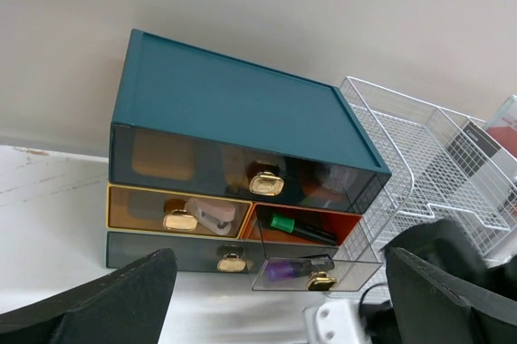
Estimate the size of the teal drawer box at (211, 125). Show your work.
Physical size ≈ 31.8 cm
Endpoints: (116, 104), (385, 164)
Apparent size = √((385 − 116)² + (164 − 104)²) = 276 px
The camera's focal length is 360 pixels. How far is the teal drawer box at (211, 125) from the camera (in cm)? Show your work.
Depth = focal length × physical size ÷ apparent size = 360 × 31.8 ÷ 276 = 41.5 cm
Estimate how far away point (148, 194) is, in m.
0.395
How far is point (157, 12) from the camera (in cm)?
50.8
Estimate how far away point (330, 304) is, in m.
0.327
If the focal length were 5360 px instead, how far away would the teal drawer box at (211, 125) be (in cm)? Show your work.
Depth = focal length × physical size ÷ apparent size = 5360 × 31.8 ÷ 276 = 617.6 cm
